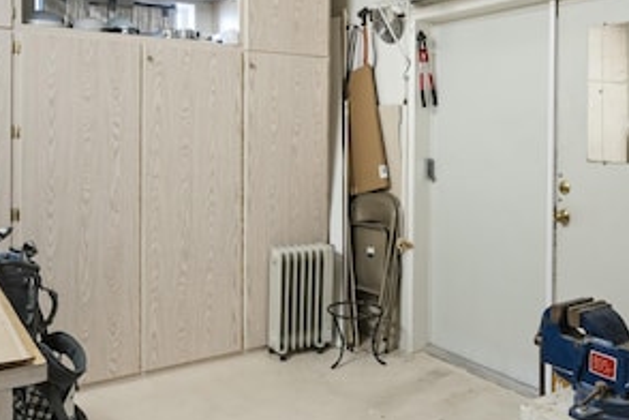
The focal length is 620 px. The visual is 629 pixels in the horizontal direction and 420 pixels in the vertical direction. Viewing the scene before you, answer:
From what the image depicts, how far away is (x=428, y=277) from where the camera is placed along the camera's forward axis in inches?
150

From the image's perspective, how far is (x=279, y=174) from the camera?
3809mm

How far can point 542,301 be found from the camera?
3071mm

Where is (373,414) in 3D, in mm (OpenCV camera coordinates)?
(293, 940, 3034)

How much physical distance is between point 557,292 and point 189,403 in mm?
1866

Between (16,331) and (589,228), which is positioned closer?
(16,331)

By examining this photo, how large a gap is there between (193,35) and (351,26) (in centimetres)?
109

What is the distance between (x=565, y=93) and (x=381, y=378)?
1788mm

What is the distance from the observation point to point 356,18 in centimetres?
406

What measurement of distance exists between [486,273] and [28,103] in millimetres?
2519

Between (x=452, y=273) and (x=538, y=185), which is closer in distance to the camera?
(x=538, y=185)

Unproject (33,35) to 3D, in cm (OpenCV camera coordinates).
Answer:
(-137, -87, 316)

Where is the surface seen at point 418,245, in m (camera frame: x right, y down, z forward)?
(0.64, 0.20, 3.75)

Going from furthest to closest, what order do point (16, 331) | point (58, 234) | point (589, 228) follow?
1. point (58, 234)
2. point (589, 228)
3. point (16, 331)

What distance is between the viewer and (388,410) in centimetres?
307

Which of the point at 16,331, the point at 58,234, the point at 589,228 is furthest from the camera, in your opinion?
the point at 58,234

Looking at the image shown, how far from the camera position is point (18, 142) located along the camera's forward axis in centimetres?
320

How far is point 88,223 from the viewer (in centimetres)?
337

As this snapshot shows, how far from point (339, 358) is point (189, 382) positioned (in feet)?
2.74

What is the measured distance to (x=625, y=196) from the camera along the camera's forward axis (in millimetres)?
2617

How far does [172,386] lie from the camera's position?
3.45 metres

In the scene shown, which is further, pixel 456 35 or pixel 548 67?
pixel 456 35

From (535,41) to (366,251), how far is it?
1684mm
